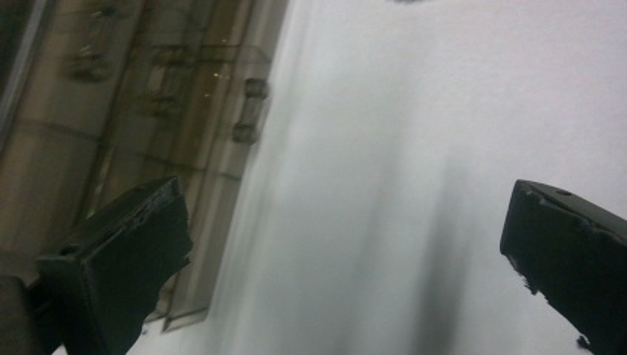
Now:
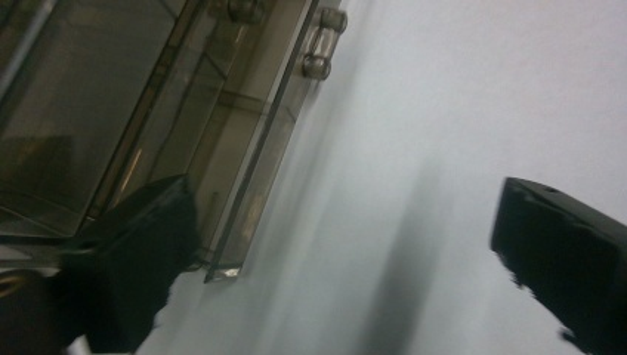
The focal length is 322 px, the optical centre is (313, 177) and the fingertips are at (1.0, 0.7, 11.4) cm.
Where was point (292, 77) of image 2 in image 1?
[228, 146]
